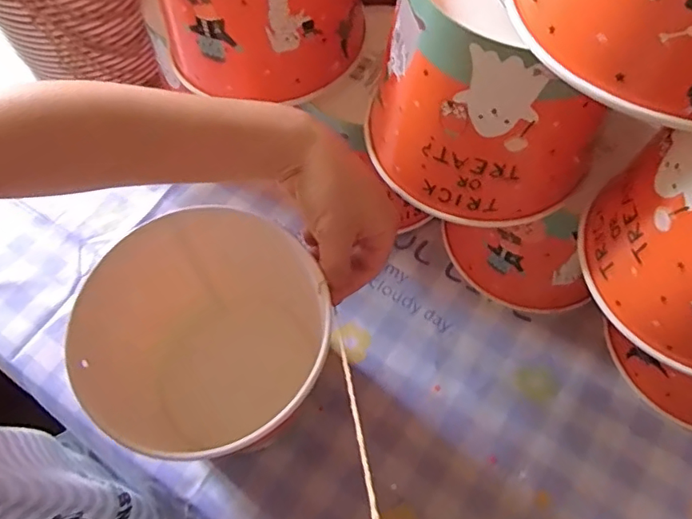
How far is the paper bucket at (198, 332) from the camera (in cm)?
39.4
